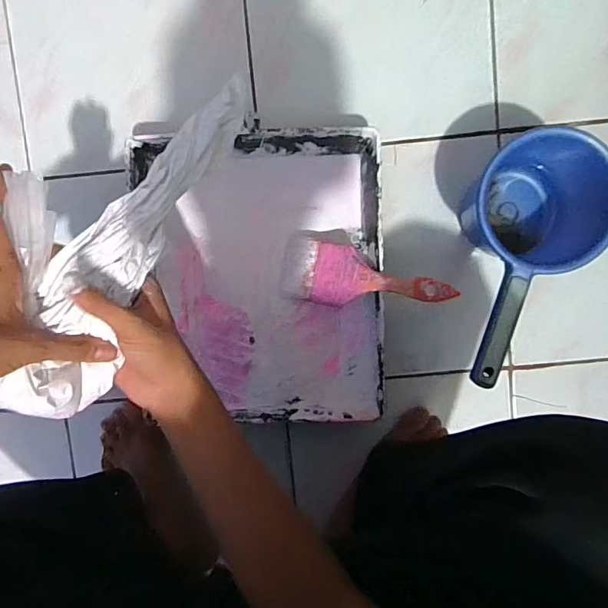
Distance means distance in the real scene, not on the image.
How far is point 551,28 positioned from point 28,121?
659 mm

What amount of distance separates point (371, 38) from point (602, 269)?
41.7cm

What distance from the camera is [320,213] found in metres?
0.575

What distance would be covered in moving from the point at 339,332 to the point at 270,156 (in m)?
0.231

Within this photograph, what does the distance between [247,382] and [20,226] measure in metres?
0.316

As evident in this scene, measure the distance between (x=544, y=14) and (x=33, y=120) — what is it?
644mm

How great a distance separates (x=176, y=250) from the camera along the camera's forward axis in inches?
22.30

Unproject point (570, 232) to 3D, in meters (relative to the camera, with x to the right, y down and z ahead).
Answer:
(0.308, -0.083, 0.531)

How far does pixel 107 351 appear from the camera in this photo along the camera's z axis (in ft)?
1.183

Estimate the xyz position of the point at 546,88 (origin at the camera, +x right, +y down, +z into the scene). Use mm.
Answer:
(301, -268, 572)

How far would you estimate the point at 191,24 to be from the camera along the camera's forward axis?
56.6 cm

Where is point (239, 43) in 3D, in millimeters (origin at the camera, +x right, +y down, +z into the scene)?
(-80, -321, 565)

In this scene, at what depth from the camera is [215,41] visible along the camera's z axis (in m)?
0.566

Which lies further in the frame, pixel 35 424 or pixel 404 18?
pixel 35 424

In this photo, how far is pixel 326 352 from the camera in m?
0.569

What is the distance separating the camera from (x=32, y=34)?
1.875 ft

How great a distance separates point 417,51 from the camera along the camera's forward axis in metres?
0.567

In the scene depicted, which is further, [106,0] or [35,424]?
[35,424]

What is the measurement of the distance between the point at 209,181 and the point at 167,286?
13.9 centimetres

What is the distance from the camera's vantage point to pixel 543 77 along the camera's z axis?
0.571 m

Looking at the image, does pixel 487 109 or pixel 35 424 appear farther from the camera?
pixel 35 424
